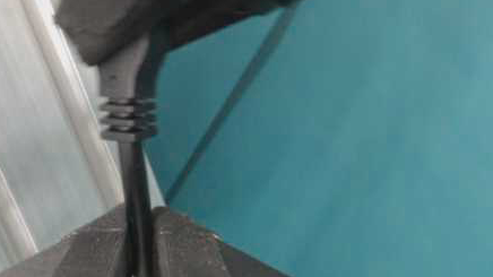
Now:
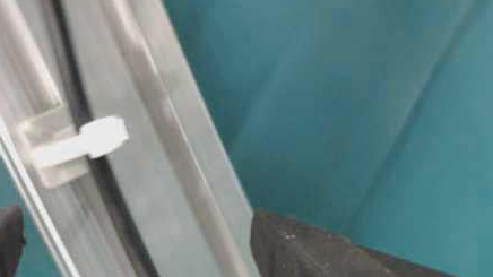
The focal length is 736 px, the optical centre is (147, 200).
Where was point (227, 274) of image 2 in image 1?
[79, 142]
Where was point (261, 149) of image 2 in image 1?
hidden
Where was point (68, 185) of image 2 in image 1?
out of view
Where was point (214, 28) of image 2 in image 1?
out of view
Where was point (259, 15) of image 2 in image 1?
out of view
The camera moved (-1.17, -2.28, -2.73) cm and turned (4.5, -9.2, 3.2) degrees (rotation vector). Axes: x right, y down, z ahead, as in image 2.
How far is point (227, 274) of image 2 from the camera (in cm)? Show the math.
Same point in image 1: (79, 142)
Lens distortion: small
With the camera's turn undone = (79, 142) rotated by (-4.5, 9.2, -3.2) degrees = (196, 201)
Parallax in y = 201 - 274 = -73 px
Pixels from centre = 201 - 200 = 1 px
Depth = (focal length * move down - pixels from centre * move ahead) / parallax = (736 * (-2.28) - 1 * (-2.73)) / (-73) = (-1678.08 - (-2.73)) / (-73) = -1675.35 / (-73) = 22.9 cm
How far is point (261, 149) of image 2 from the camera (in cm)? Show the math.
Same point in image 1: hidden, so can't triangulate
Depth ≈ 26.2 cm
